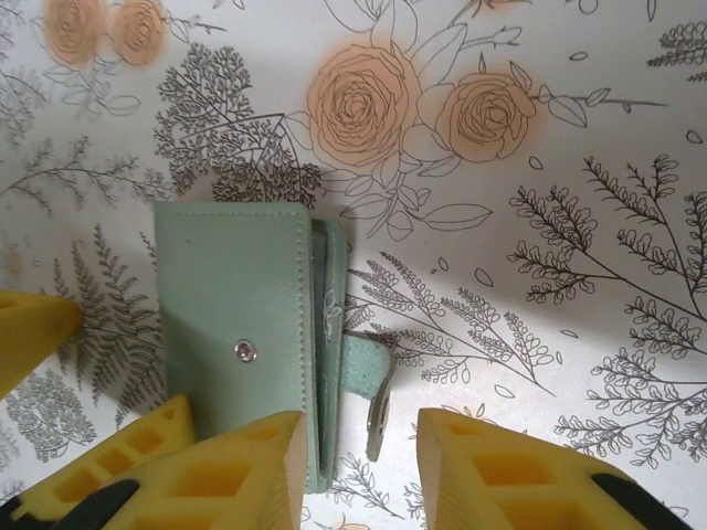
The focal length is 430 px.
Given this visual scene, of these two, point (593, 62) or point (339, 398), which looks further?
point (339, 398)

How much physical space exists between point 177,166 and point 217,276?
58 mm

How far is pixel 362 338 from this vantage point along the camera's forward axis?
151mm

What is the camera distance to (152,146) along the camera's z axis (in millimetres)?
181

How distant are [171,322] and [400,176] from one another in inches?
4.01

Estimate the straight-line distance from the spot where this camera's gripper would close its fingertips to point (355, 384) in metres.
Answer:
0.062

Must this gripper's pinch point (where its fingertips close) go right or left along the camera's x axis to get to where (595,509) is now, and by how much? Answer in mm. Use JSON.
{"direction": "right", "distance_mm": 30}

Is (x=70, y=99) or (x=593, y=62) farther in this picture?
(x=70, y=99)

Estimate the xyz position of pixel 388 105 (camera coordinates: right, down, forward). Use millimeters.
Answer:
(10, -51, 139)

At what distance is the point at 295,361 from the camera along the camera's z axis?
5.75 inches

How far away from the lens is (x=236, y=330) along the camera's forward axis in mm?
152

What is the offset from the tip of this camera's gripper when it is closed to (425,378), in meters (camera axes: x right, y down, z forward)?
(0.022, 0.003, 0.053)

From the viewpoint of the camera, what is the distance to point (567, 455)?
6.9 centimetres

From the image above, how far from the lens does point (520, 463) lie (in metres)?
0.071

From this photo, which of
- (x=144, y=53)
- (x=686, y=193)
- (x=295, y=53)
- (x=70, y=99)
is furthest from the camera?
(x=70, y=99)

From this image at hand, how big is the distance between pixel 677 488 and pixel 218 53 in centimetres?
20.7

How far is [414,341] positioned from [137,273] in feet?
0.426

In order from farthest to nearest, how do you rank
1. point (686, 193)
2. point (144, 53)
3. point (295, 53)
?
point (144, 53)
point (295, 53)
point (686, 193)

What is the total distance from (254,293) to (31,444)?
0.205 m

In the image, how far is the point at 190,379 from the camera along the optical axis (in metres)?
0.166

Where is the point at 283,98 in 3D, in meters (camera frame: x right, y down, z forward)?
(-0.026, -0.059, 0.154)

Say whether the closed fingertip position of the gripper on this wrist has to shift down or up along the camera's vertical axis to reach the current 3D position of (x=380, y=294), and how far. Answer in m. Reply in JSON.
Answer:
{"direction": "up", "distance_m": 0.025}

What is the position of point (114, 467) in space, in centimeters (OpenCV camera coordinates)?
(-7.7, 6.4, 13.5)

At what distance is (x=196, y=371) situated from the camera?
16.4 cm

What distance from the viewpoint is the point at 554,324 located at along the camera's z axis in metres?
0.128

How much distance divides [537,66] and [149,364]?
0.640 feet

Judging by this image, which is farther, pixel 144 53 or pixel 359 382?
pixel 144 53
